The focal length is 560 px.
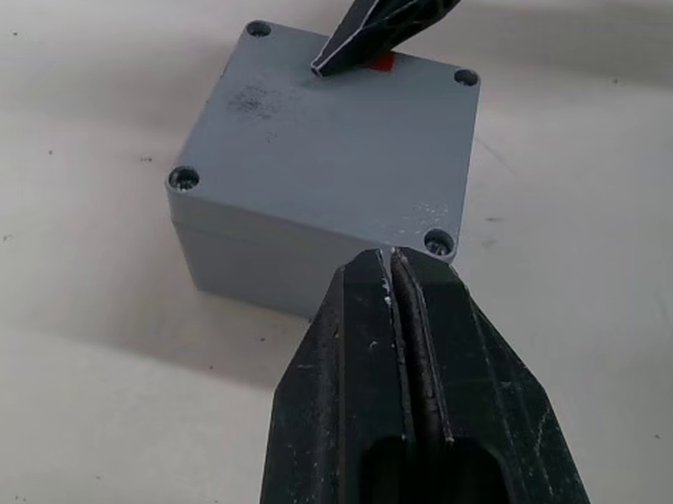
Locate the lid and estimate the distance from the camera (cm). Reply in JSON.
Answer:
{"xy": [327, 144], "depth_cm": 14.6}

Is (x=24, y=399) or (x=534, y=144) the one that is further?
(x=534, y=144)

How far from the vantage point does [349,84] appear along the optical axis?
0.519 feet

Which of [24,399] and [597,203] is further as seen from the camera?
[597,203]

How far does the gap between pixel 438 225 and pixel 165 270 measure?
93mm

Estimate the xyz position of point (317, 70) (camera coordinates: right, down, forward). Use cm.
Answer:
(-0.6, -5.2, 15.8)

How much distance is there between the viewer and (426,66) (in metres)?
0.166

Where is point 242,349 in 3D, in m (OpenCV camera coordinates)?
(-0.029, 0.030, 0.173)

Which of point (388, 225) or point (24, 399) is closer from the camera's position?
point (388, 225)

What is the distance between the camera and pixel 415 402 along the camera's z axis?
2.58 inches

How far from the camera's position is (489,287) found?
0.193m

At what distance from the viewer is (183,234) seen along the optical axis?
0.149 metres

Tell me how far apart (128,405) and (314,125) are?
0.095m

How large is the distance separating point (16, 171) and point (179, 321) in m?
0.086

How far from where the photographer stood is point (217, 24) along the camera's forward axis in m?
0.246

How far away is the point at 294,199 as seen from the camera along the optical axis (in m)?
0.136

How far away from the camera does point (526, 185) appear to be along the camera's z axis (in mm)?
217

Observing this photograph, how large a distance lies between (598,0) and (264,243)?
0.254 m
